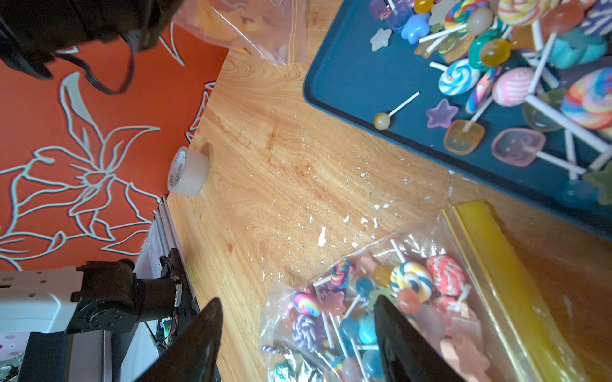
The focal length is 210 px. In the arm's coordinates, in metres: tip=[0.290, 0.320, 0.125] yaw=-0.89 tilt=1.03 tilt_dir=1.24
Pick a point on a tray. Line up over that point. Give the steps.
Tray: at (358, 81)
Spot straight below the gripper: (390, 292)
Gap right in the image ≈ -0.004 m
Gap up in the image ≈ 0.198 m
Image right, in the arm's axes = (cos(yaw), sin(yaw)) = (cos(-0.89), sin(-0.89)) = (0.629, -0.777)
Image up, in the arm's axes = (-sin(yaw), cos(yaw)) = (0.777, 0.629)
Move = gap right × image right + gap up × image up = -0.004 × (0.629, -0.777) + 0.198 × (0.777, 0.629) = (0.151, 0.128) m
Goal = tip + move = (0.290, 0.320) + (0.151, 0.128) = (0.441, 0.448) m
Distance to move = √(0.151² + 0.128²) = 0.198 m
Already lined up (within 0.02 m)? 0.198 ≥ 0.02, so no
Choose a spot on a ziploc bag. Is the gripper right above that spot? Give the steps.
Ziploc bag: at (457, 283)
Spot straight below the gripper: (390, 292)
Gap right in the image ≈ 0.046 m
Gap up in the image ≈ 0.008 m
Image right, in the arm's axes = (cos(yaw), sin(yaw)) = (cos(-0.89), sin(-0.89)) = (0.629, -0.777)
Image up, in the arm's axes = (-sin(yaw), cos(yaw)) = (0.777, 0.629)
Move = gap right × image right + gap up × image up = 0.046 × (0.629, -0.777) + 0.008 × (0.777, 0.629) = (0.035, -0.031) m
Goal = tip + move = (0.290, 0.320) + (0.035, -0.031) = (0.325, 0.289) m
Distance to move = √(0.035² + (-0.031)²) = 0.047 m
Lined up (within 0.02 m)? 0.047 ≥ 0.02, so no
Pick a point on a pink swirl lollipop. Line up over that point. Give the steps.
Pink swirl lollipop: at (511, 88)
Spot straight below the gripper: (390, 292)
Gap right in the image ≈ 0.099 m
Gap up in the image ≈ 0.114 m
Image right, in the arm's axes = (cos(yaw), sin(yaw)) = (cos(-0.89), sin(-0.89)) = (0.629, -0.777)
Image up, in the arm's axes = (-sin(yaw), cos(yaw)) = (0.777, 0.629)
Move = gap right × image right + gap up × image up = 0.099 × (0.629, -0.777) + 0.114 × (0.777, 0.629) = (0.151, -0.005) m
Goal = tip + move = (0.290, 0.320) + (0.151, -0.005) = (0.441, 0.315) m
Distance to move = √(0.151² + (-0.005)²) = 0.151 m
Already lined up (within 0.02 m)? 0.151 ≥ 0.02, so no
